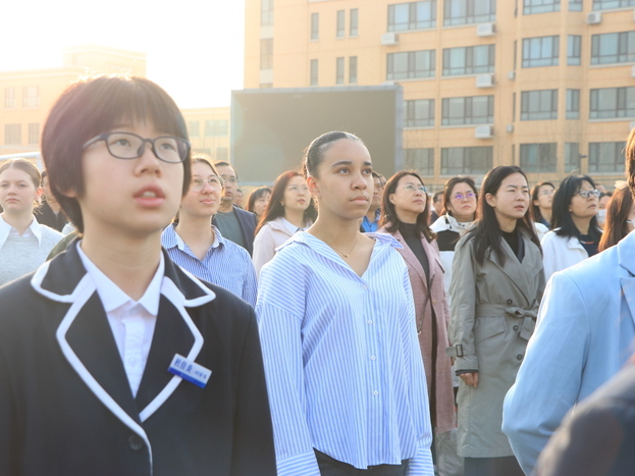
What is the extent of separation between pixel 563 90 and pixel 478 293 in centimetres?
4568

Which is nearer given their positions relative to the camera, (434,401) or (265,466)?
(265,466)

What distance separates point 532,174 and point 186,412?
1988 inches

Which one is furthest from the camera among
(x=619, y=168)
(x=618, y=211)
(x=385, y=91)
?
(x=619, y=168)

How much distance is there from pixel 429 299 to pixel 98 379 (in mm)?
5185

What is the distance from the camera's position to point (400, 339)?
3963 mm

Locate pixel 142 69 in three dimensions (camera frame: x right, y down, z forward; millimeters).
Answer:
(-760, -729, 3707)

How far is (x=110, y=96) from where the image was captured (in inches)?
88.5

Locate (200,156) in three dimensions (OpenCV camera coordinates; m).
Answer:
(-0.88, -0.61, 6.42)

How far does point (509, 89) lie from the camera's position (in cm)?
5176

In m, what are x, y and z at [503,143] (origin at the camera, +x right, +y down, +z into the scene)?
(11.32, -5.78, 51.95)

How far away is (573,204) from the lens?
8420 millimetres

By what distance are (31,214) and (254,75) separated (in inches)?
2139

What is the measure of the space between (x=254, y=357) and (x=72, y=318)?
1.71ft

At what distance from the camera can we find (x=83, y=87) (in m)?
2.27

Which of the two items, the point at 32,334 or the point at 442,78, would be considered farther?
the point at 442,78

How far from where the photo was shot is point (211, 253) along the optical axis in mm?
5793

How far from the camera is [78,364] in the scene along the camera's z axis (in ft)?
6.77

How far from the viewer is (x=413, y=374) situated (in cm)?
402

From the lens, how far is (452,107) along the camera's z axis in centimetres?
5367

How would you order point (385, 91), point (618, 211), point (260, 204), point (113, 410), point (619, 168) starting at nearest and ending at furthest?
point (113, 410), point (618, 211), point (260, 204), point (385, 91), point (619, 168)

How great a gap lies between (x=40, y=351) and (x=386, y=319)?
210cm

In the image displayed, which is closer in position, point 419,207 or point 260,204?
point 419,207
